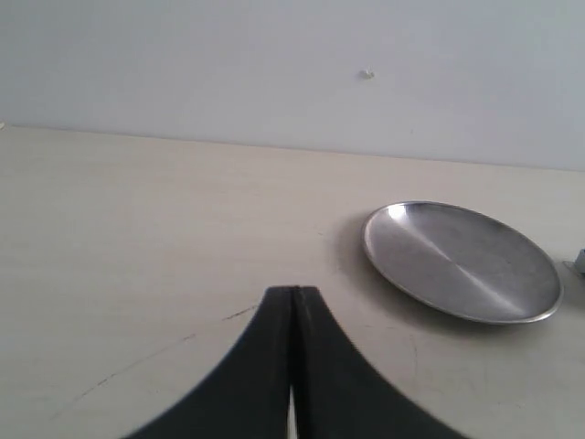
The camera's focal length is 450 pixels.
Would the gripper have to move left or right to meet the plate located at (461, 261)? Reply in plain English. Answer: To line up with the plate located at (461, 261), the gripper must shift right.
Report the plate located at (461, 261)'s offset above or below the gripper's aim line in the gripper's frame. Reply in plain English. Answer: The TCP, moving up or down in the gripper's own frame to center on the plate located at (461, 261), needs to go 156 mm down.
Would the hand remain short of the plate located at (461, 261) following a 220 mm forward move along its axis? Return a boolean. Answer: true
